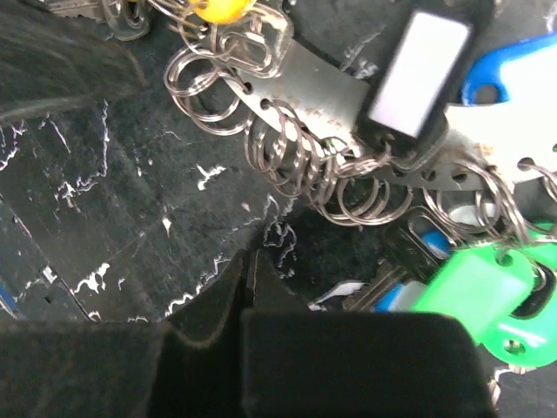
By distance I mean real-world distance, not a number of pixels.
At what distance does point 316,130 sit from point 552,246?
0.243ft

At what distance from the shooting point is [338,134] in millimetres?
118

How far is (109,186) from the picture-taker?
0.174m

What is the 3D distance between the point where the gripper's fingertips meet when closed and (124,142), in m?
0.075

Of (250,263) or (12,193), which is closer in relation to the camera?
(250,263)

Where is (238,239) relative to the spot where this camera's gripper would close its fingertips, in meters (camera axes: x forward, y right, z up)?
(0.005, -0.006, 0.007)

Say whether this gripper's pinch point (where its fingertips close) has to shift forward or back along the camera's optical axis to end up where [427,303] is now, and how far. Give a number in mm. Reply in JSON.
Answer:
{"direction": "back", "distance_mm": 32}

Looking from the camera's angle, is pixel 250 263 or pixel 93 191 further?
pixel 93 191

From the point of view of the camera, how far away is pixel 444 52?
0.098m

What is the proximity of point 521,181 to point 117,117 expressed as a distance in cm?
14.9

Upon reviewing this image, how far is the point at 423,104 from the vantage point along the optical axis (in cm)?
10.2

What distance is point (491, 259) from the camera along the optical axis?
10.7 cm

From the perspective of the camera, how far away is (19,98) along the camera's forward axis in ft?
0.255

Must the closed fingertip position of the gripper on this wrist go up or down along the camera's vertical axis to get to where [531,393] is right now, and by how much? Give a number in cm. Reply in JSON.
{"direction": "down", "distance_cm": 4.2}

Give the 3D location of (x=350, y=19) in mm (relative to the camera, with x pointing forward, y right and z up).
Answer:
(111, 21, 55)

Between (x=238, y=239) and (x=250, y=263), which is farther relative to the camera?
(x=238, y=239)

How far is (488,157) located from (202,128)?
96mm

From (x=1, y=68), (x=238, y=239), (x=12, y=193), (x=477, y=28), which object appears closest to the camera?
(x=1, y=68)

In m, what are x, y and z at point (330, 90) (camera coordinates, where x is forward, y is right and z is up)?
(0.115, 0.016, 0.036)

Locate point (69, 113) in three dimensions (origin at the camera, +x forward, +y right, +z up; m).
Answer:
(0.170, -0.096, 0.044)

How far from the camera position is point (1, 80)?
7.2 centimetres

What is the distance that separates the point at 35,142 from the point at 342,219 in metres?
0.159

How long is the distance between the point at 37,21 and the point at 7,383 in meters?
0.063

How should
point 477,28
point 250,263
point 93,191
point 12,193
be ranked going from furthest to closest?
point 12,193
point 93,191
point 250,263
point 477,28

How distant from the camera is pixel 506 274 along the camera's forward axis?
0.346 ft

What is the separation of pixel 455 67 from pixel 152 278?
154 millimetres

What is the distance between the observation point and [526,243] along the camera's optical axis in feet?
0.345
